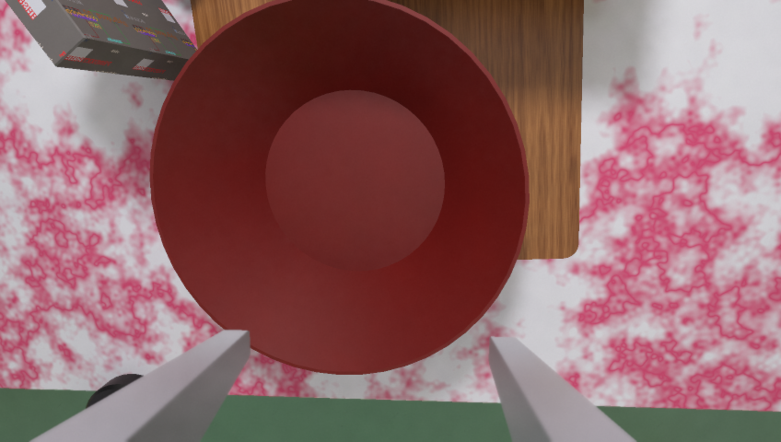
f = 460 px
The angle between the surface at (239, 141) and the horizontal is 55 deg.
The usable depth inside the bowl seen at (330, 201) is 74 millimeters.
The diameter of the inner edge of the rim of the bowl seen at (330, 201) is 249 millimeters.
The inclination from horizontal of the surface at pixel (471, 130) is 55 deg.
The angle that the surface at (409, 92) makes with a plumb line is 35 deg.
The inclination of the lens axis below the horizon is 75 deg.
